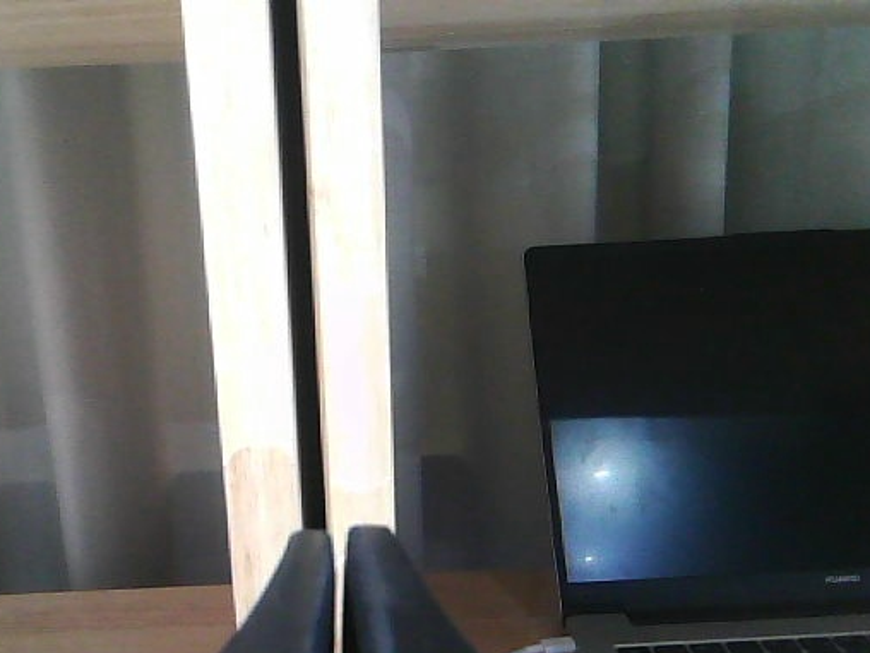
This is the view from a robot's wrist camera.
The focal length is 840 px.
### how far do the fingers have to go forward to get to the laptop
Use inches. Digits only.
13

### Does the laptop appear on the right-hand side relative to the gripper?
yes

